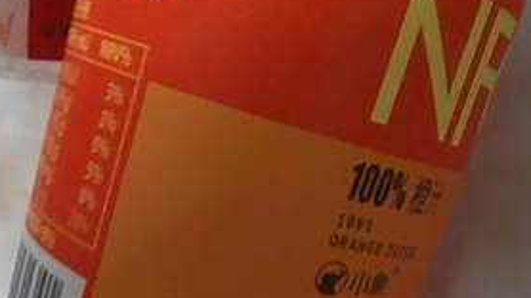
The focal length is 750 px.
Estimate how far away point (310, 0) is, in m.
0.08
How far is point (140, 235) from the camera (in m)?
0.09
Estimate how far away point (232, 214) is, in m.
0.08
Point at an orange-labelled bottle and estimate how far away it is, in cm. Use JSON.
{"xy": [243, 211], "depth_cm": 8.1}
